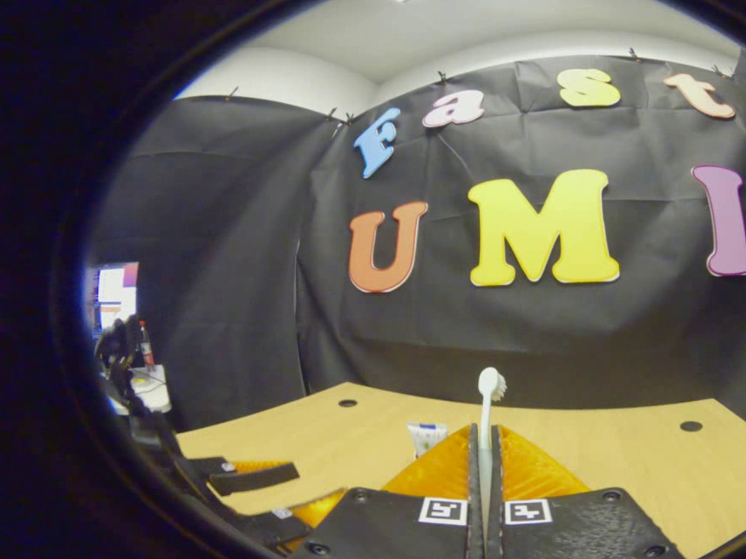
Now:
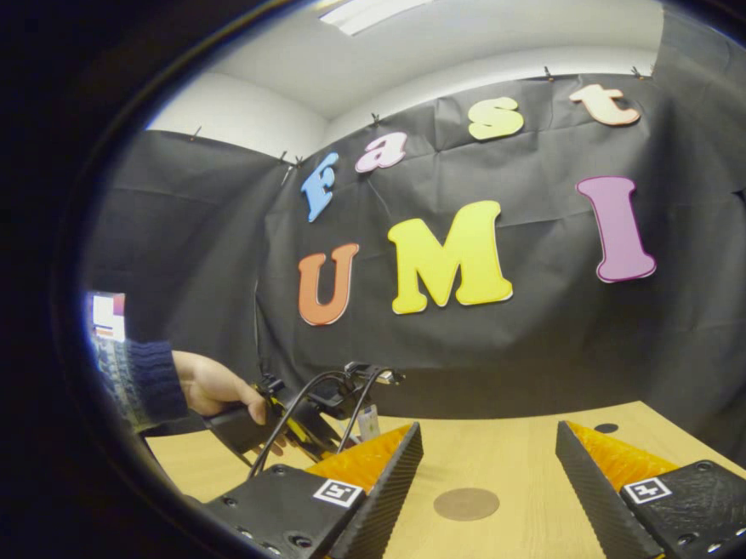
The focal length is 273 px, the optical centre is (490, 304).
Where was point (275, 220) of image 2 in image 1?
[322, 177]
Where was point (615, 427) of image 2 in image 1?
[699, 425]
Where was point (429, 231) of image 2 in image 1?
[521, 195]
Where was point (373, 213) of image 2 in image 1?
[446, 170]
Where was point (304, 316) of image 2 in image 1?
[355, 282]
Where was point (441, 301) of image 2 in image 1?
[534, 275]
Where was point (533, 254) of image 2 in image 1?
[642, 235]
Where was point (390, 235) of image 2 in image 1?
[472, 194]
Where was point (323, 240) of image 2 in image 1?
[382, 198]
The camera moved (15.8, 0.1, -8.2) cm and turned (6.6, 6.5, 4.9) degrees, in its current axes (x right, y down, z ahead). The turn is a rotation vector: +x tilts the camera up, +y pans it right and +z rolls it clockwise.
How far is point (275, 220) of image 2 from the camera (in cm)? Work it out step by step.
Same point in image 1: (322, 177)
Lens distortion: too large to triangulate
Estimated depth ≈ 96.8 cm
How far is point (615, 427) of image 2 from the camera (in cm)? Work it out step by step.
Same point in image 1: (699, 425)
Lens distortion: too large to triangulate
Estimated depth ≈ 49.8 cm
